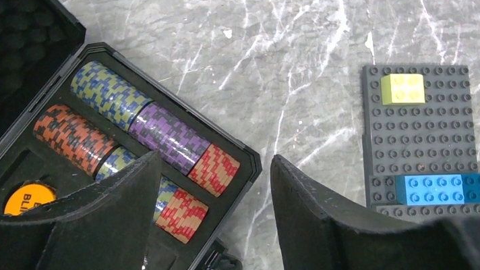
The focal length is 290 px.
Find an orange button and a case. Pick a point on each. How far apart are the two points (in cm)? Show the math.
Orange button: pixel (34, 195), depth ~ 27.4 cm
Case: pixel (16, 52), depth ~ 23.9 cm
Difference across the image ~ 12.8 cm
Depth difference = 27.4 - 23.9 = 3.5 cm
Straight-line distance = sqrt(difference across the image**2 + depth difference**2) = sqrt(12.8**2 + 3.5**2) = 13.3 cm
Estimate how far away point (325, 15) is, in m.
0.360
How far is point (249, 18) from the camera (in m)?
0.352
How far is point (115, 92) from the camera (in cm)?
26.2
